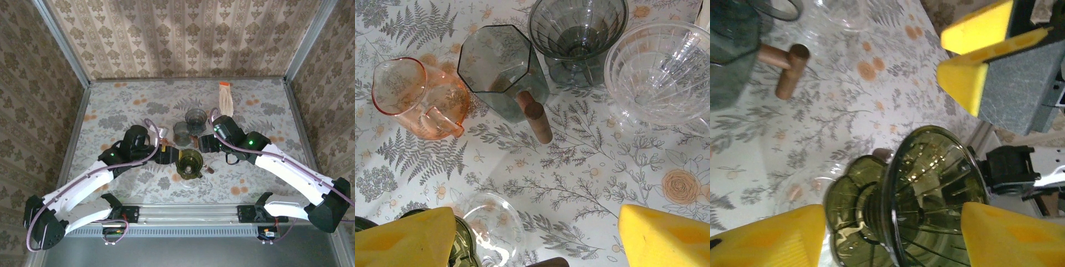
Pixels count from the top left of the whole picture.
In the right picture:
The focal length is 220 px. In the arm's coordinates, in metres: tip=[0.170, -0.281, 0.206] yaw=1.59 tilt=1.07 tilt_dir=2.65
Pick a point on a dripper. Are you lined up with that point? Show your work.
Dripper: at (932, 189)
Where the gripper would land, going straight down: (882, 214)
Gap right in the image ~ 0.080 m
Gap up in the image ~ 0.023 m
Image right, in the arm's axes = (cos(yaw), sin(yaw)) = (cos(1.59), sin(1.59)) = (-0.019, 1.000)
Image up, in the arm's axes = (-sin(yaw), cos(yaw)) = (-1.000, -0.019)
Move = gap right * image right + gap up * image up = 0.080 * (-0.019, 1.000) + 0.023 * (-1.000, -0.019) = (-0.025, 0.080) m
Goal = tip + move = (0.170, -0.281) + (-0.025, 0.080) = (0.145, -0.201) m
Distance to move = sqrt((-0.025)**2 + 0.080**2) = 0.084 m
Lined up (within 0.02 m)? 0.084 >= 0.02, so no
